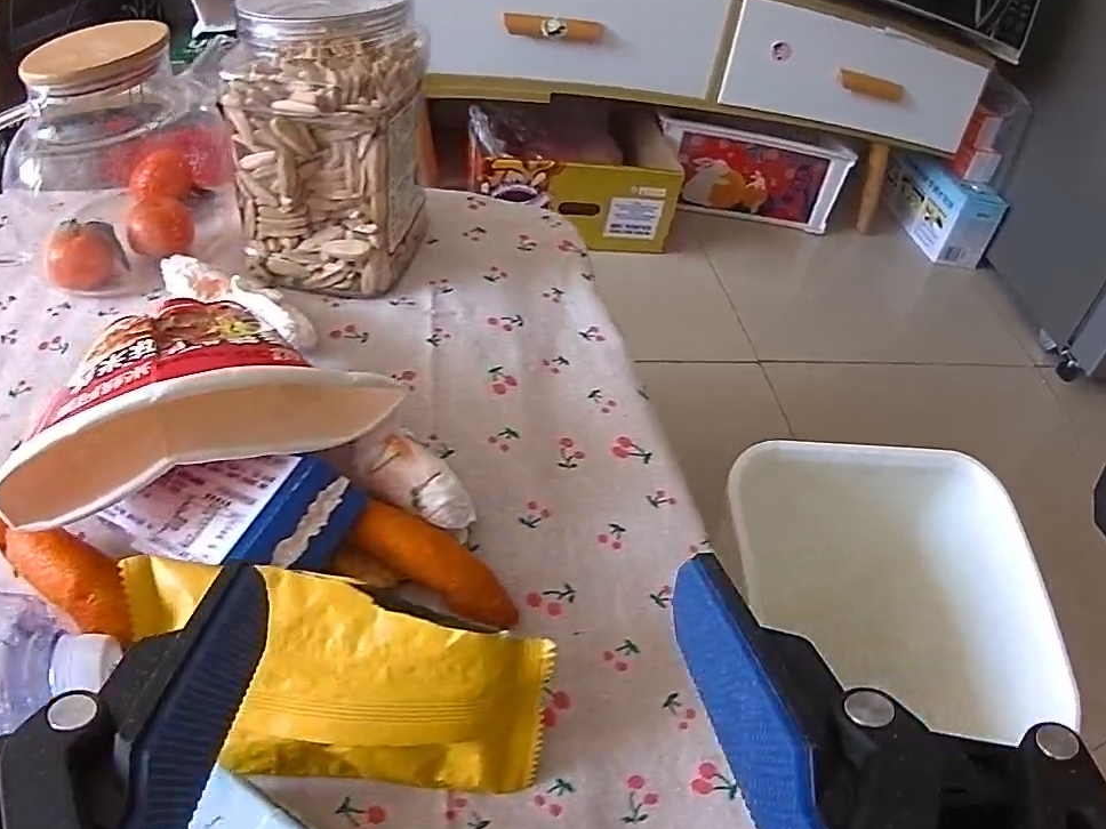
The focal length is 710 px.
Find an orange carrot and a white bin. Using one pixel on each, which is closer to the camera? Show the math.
Orange carrot: at (393, 536), depth: about 23.8 cm
White bin: at (895, 556), depth: about 44.4 cm
Comparison: 23.8 < 44.4
Closer: orange carrot
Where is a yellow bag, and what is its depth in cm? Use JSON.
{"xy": [368, 691], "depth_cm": 18.6}
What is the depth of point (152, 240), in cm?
34.6
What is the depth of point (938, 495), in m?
0.402
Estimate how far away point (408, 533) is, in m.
0.240
